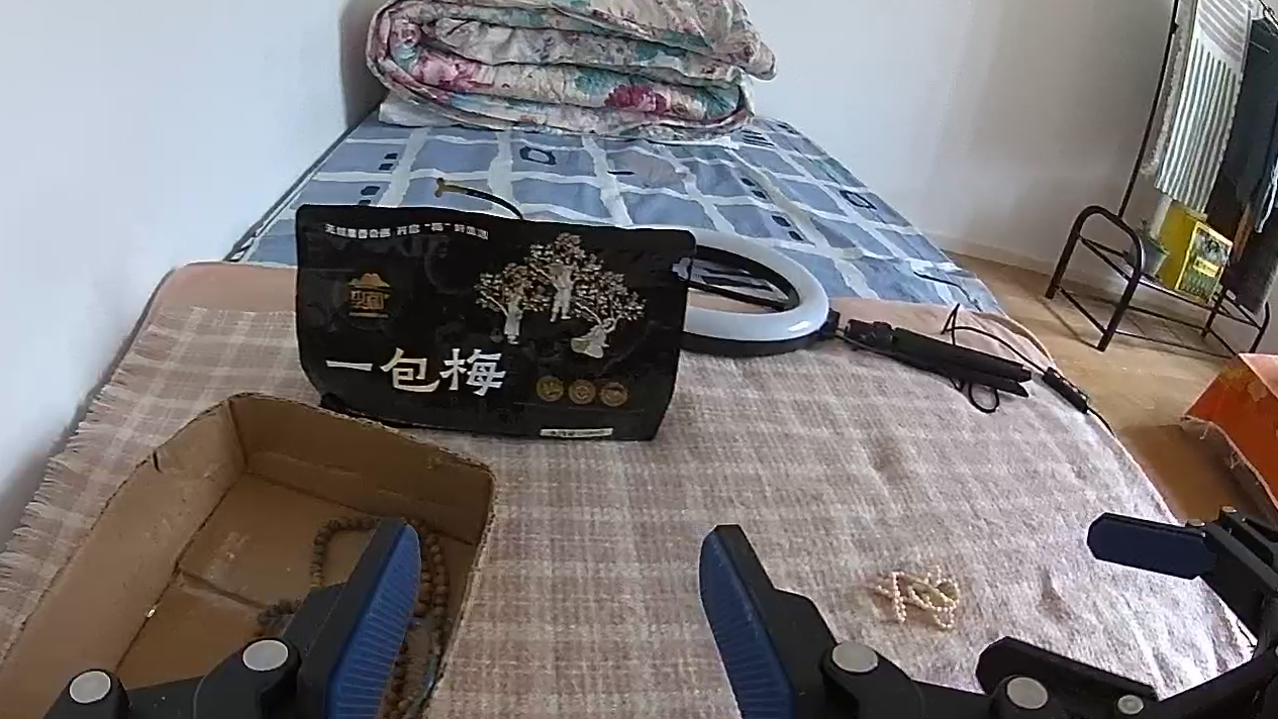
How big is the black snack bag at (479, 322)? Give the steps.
Physical size ≈ 23.3 cm
Edges: (297, 305), (680, 341)
Apparent size = √((680 − 297)² + (341 − 305)²) = 385 px
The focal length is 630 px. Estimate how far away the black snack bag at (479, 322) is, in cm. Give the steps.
Depth = focal length × physical size ÷ apparent size = 630 × 23.3 ÷ 385 = 38.1 cm
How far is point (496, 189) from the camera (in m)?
0.797
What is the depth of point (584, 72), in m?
1.031
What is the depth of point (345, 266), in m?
0.348
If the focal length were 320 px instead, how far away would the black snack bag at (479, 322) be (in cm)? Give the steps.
Depth = focal length × physical size ÷ apparent size = 320 × 23.3 ÷ 385 = 19.4 cm
